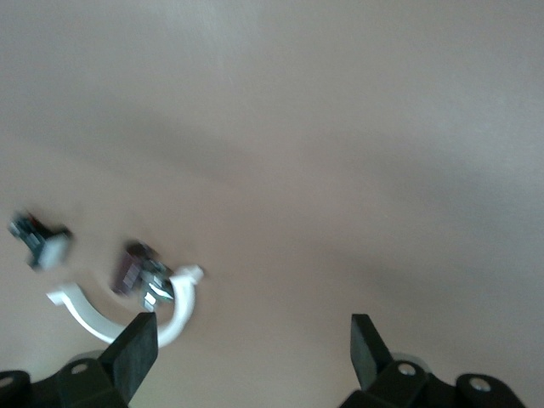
i need the depth for the spot at pixel (40, 299)
Answer: 17.1 inches.
Give the depth of the spot at pixel (197, 348) relative to the camera.
Answer: 16.7 inches.
Distance of the spot at pixel (93, 340) from the lens?
Answer: 17.6 inches.
Quick one: depth of the spot at pixel (228, 252)?
Answer: 14.6 inches.
